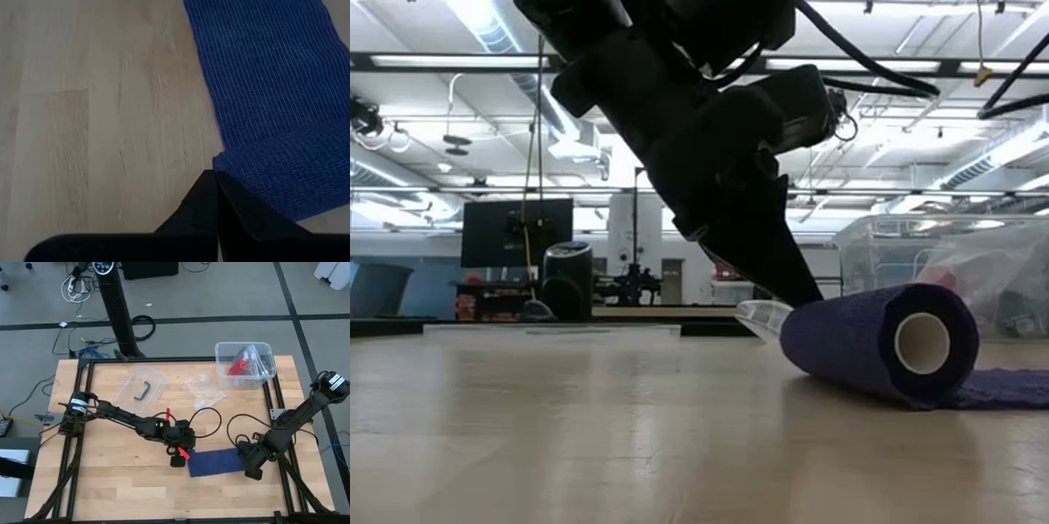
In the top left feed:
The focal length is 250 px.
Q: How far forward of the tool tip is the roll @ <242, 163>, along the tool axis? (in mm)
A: The roll @ <242, 163> is 10 mm ahead.
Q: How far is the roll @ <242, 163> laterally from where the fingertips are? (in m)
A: Looks like 0.013 m right.
